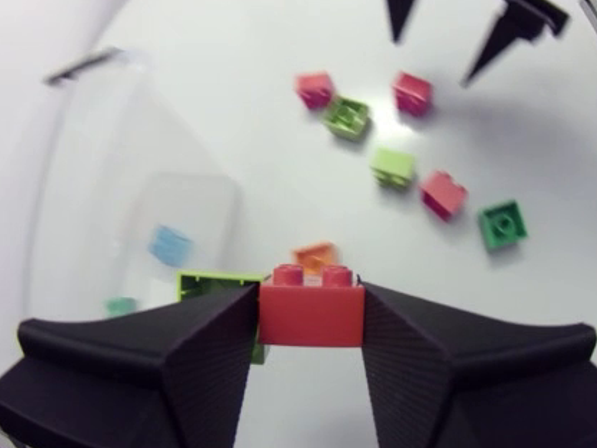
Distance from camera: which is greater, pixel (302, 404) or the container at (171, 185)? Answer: pixel (302, 404)
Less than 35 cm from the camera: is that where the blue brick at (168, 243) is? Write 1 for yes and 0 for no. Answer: 1
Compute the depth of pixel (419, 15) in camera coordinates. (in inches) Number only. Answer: 11.6
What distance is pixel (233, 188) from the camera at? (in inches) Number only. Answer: 11.7
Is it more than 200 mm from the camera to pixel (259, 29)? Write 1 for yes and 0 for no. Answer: 1
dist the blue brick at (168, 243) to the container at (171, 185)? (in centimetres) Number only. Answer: 3.9
